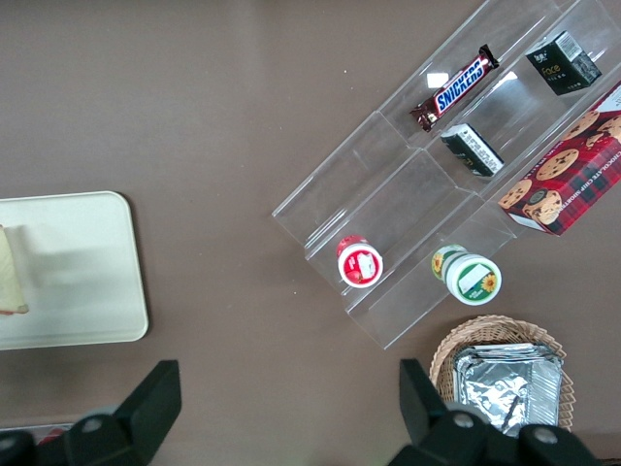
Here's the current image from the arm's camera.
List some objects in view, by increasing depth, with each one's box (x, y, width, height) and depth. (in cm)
- white green-lidded container: [432, 245, 70, 61]; 38.6 cm
- white red-lidded container: [337, 235, 46, 53]; 42.2 cm
- small black box: [441, 123, 63, 54]; 45.9 cm
- chocolate bar: [410, 45, 89, 87]; 51.0 cm
- clear plastic organizer: [273, 0, 348, 348]; 60.4 cm
- wicker basket: [430, 316, 145, 114]; 63.4 cm

